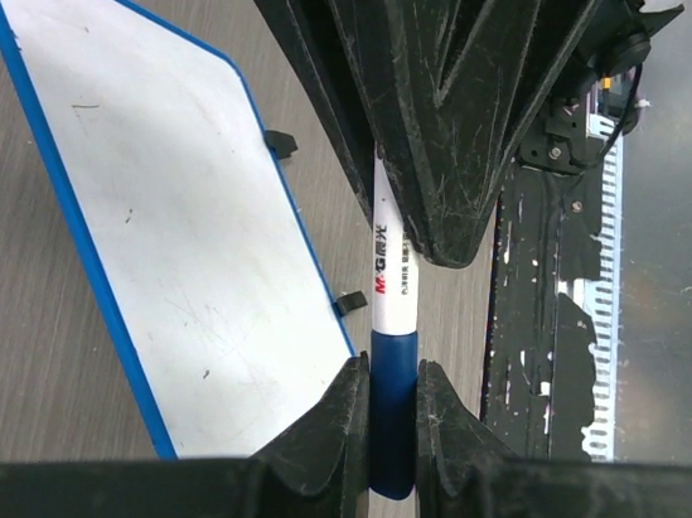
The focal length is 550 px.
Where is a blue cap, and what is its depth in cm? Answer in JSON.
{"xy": [393, 417], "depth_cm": 12.5}
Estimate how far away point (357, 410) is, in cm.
10.7
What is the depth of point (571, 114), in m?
0.528
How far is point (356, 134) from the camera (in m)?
0.110
